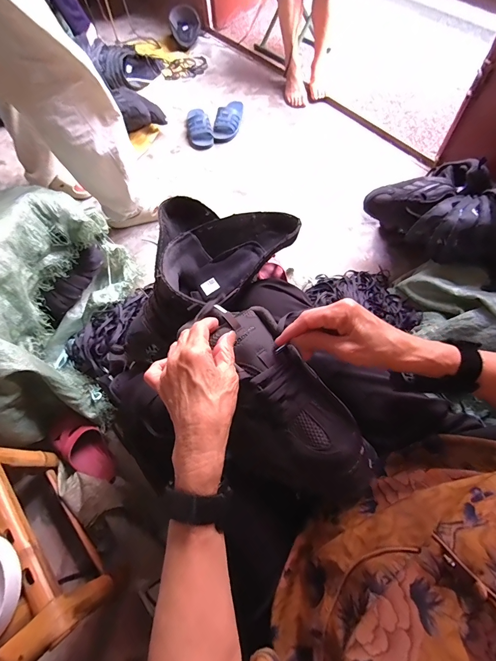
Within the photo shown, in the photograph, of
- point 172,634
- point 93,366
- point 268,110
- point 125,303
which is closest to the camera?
point 172,634

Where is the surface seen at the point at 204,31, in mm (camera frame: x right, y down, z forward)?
(-235, -1634, 1790)

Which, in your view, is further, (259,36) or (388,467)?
(259,36)

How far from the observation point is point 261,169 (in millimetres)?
1280

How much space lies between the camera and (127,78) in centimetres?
153.8

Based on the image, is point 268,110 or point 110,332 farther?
point 268,110

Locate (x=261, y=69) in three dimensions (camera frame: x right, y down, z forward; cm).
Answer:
(6.6, -127.6, 160.3)

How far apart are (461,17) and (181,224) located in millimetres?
2284

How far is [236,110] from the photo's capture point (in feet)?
4.587

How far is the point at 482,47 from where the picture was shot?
1.623 m

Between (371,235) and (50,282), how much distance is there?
1.001m

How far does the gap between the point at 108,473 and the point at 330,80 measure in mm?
1737

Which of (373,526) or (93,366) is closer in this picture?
(373,526)

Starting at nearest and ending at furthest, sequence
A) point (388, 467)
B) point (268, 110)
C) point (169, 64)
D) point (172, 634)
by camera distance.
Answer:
point (172, 634) → point (388, 467) → point (268, 110) → point (169, 64)

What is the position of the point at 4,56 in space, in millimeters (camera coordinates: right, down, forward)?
(-538, -605, 723)

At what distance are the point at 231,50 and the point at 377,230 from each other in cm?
135.8

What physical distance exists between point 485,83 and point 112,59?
1489mm

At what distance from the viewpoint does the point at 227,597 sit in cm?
25.5

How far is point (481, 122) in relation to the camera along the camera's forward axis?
116.0 cm

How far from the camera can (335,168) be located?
1.282m

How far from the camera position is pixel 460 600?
23.5 cm

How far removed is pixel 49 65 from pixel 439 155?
127.0cm

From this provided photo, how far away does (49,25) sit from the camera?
27.99 inches
